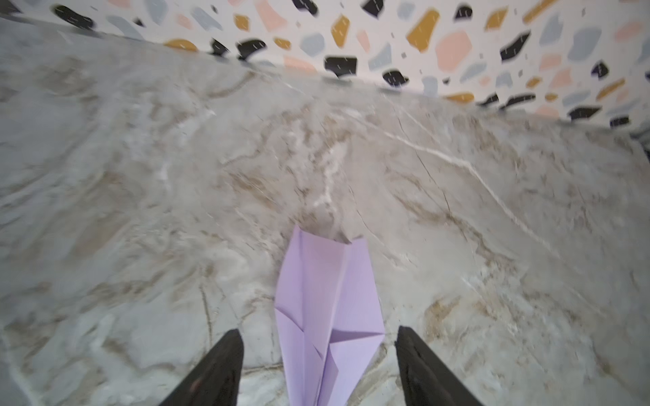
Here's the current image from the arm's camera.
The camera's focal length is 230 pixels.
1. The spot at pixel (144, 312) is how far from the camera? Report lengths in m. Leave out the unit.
0.227
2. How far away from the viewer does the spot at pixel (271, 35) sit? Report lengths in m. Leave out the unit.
0.350
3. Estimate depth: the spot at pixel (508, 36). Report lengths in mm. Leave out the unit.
343
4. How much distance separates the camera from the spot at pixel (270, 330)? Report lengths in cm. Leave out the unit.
24.1
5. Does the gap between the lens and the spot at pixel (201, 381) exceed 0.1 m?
no
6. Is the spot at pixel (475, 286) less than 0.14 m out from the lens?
no
